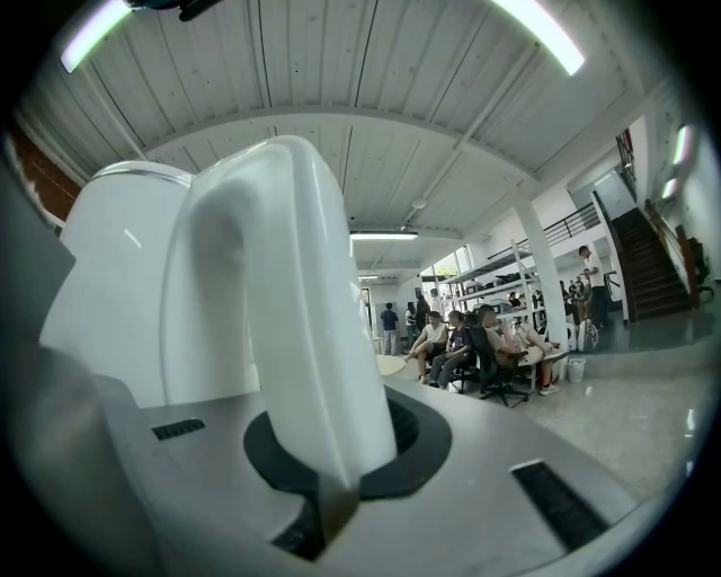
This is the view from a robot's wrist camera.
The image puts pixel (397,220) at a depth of 2.77 metres.
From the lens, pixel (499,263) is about 2.26 metres away.
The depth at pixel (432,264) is 4.37 metres.
